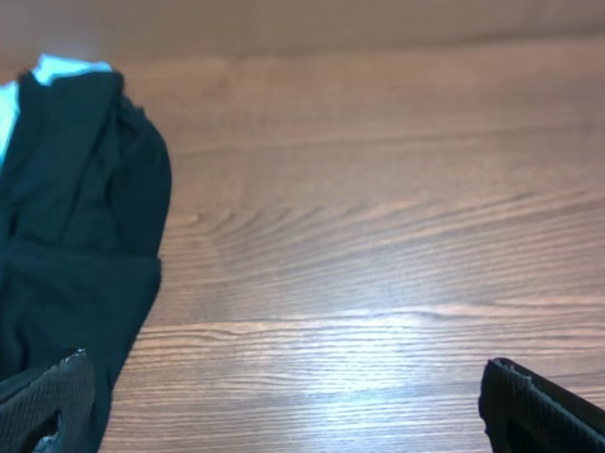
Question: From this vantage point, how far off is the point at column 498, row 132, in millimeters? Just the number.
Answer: 510

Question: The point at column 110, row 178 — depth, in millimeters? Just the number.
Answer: 433

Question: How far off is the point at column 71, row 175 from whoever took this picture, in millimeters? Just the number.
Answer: 425

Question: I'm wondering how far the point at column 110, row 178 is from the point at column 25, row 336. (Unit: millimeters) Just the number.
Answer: 175

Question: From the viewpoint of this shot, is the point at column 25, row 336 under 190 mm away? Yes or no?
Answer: no

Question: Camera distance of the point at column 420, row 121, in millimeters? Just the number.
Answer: 516

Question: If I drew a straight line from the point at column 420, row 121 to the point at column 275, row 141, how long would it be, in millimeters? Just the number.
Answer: 183

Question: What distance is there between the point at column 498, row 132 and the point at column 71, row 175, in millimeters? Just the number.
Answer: 498

